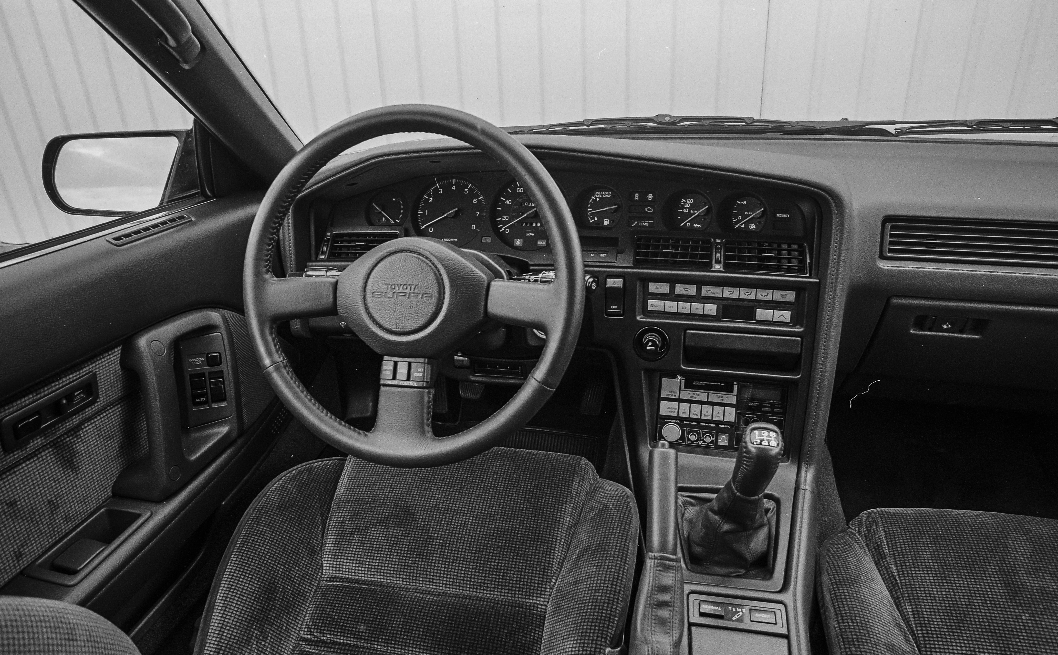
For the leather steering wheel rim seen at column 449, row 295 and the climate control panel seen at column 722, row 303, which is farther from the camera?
The climate control panel, by depth.
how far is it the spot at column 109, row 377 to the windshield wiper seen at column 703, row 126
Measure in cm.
Roughly 87.7cm.
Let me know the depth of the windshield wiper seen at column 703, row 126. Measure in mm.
About 1330mm.
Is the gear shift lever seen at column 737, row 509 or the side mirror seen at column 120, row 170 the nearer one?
Closer: the gear shift lever
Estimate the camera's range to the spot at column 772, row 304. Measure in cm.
115.6cm.
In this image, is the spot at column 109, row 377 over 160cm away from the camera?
no
